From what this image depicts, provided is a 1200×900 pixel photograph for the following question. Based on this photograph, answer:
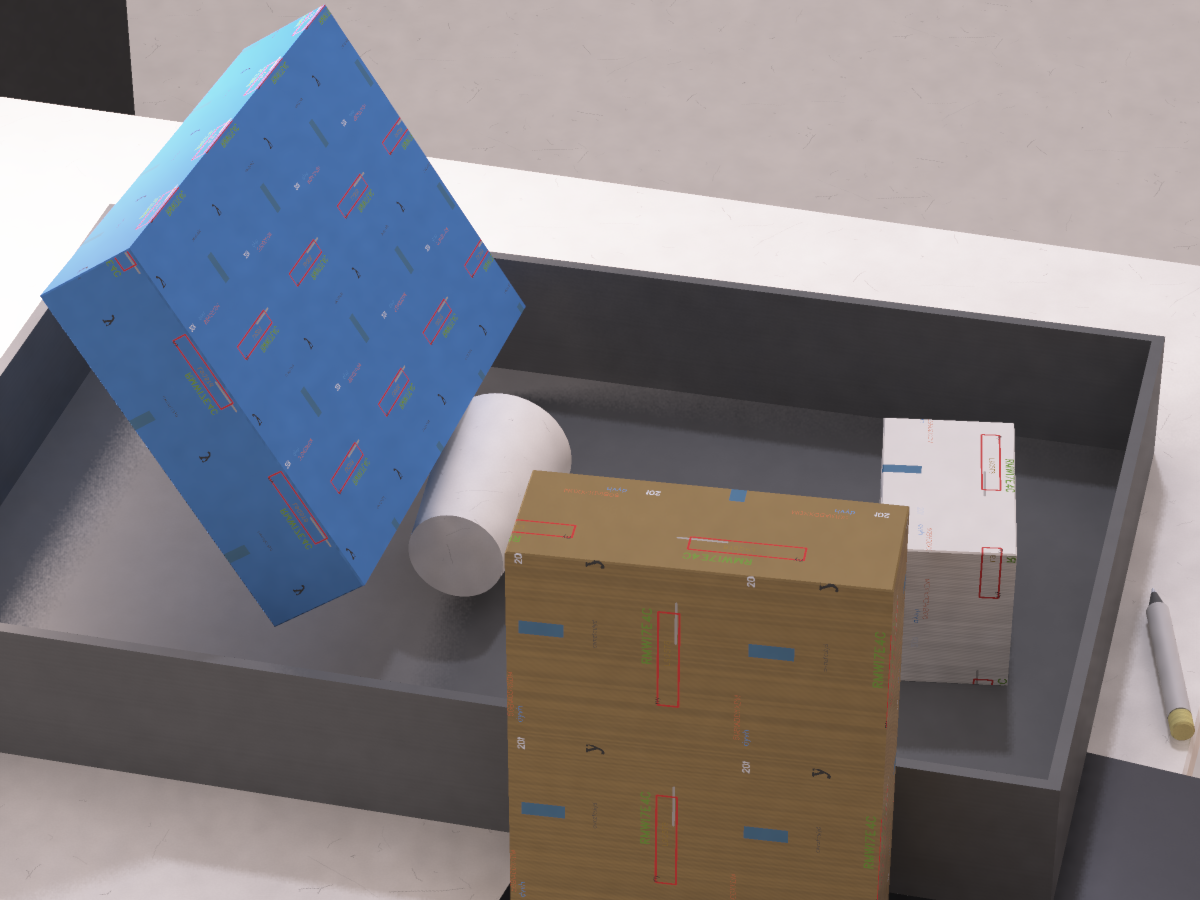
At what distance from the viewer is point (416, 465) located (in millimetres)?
1922

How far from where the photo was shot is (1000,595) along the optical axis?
1.874m

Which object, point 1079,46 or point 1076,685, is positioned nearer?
point 1076,685

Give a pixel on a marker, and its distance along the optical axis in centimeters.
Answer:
(1169, 669), 190.2 centimeters

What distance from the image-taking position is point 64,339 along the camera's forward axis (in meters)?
2.101

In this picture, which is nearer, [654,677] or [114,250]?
[654,677]

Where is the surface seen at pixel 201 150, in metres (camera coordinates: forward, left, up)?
(1.880, 0.197, 0.148)

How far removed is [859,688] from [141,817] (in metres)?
0.396

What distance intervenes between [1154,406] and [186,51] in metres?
2.474

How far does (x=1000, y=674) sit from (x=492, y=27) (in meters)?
2.585

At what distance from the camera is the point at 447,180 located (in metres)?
2.337

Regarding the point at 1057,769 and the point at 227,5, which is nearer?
the point at 1057,769

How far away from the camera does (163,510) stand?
2034mm

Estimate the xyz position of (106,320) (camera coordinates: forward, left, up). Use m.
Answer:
(1.796, 0.233, 0.061)

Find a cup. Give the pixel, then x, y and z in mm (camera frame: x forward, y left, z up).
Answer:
(482, 491), at (1937, 60, -21)

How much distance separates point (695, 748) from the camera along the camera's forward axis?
1.651 metres

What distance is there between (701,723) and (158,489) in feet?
1.658

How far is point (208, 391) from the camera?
5.910 feet

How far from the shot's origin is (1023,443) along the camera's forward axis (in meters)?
2.088
